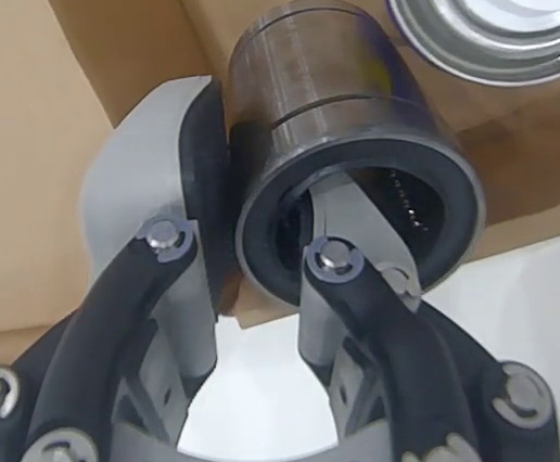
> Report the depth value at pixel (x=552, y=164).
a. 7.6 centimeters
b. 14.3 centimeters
b.
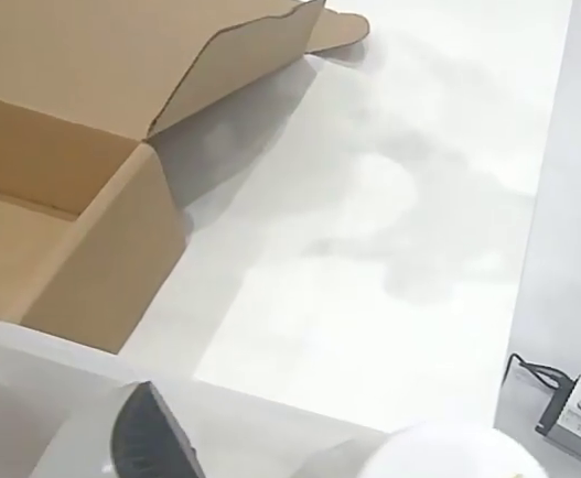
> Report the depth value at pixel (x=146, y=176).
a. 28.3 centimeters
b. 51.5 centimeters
a.
